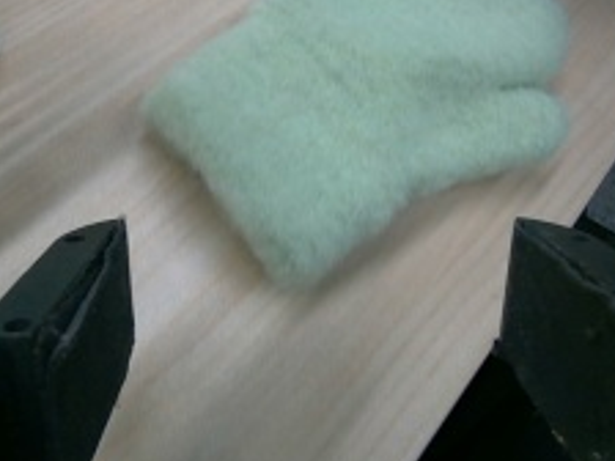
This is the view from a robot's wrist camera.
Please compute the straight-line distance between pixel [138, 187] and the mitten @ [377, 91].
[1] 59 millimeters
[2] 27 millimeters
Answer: [1]
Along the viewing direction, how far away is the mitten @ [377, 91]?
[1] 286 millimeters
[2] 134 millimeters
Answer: [2]
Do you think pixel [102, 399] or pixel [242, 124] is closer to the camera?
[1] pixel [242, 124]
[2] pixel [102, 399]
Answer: [2]
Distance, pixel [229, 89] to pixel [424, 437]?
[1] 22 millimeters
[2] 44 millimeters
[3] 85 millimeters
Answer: [3]
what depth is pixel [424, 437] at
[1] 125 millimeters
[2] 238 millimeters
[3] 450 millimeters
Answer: [1]
